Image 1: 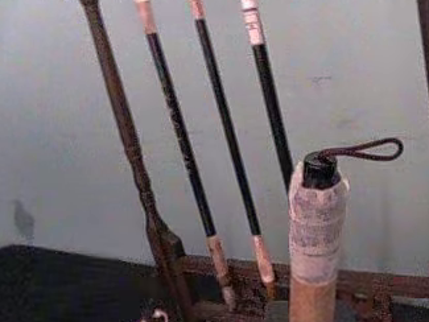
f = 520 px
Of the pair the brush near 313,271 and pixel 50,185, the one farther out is pixel 50,185.
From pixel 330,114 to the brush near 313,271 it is 34.2 centimeters.
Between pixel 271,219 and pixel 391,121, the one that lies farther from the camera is pixel 271,219.
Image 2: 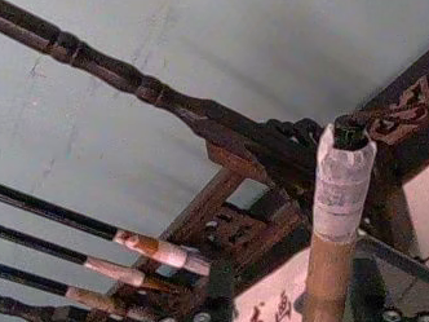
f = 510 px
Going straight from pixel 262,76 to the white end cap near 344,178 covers 24.1 centimeters.
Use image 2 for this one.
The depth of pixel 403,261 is 22.9 centimeters.
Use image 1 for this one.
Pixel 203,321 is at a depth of 47.2 centimeters.
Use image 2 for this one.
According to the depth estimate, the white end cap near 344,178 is 14.2 centimeters from the camera.
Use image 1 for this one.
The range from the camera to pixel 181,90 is 55.5 centimeters.
